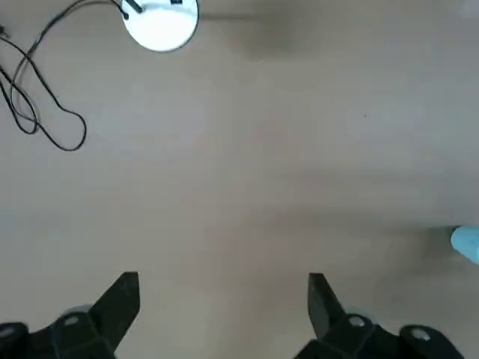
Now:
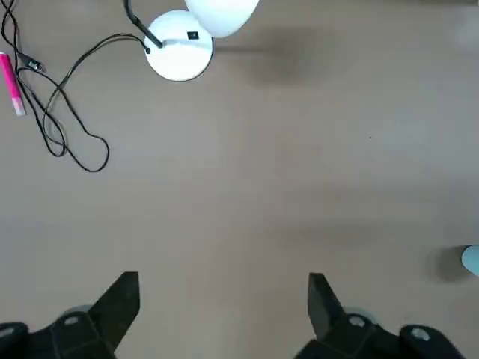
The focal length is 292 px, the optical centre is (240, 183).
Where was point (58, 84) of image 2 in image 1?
[26, 53]
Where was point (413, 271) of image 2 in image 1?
[403, 253]
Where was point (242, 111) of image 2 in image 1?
[230, 86]
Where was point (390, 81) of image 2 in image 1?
[387, 55]
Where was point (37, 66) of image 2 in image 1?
[1, 32]
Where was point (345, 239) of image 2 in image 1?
[336, 221]
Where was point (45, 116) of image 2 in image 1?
[12, 88]
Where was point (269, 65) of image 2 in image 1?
[259, 35]
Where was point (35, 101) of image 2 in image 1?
[1, 72]
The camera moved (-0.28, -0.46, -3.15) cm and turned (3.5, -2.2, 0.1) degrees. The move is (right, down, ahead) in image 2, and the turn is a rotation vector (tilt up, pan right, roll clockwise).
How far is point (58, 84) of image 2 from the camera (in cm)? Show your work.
In image 1: (26, 53)
Lens distortion: small
Without the rotation = (26, 53) rotated by (-3.5, 2.2, -0.1) degrees = (47, 77)
Parallax in x = 47 − 58 = -11 px
Pixels from centre = 47 − 240 = -193 px
Depth = (focal length × move right − pixels from centre × move ahead) / parallax = (292 × (-0.28) − (-193) × (-3.15)) / (-11) = (-81.76 − 607.95) / (-11) = -689.71 / (-11) = 62.7 cm
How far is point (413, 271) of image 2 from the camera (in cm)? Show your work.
In image 1: (403, 253)
Lens distortion: small
Without the rotation = (403, 253) rotated by (-3.5, 2.2, -0.1) degrees = (421, 274)
Parallax in x = 421 − 413 = 8 px, too small to triangulate
Depth ≈ 62.0 cm
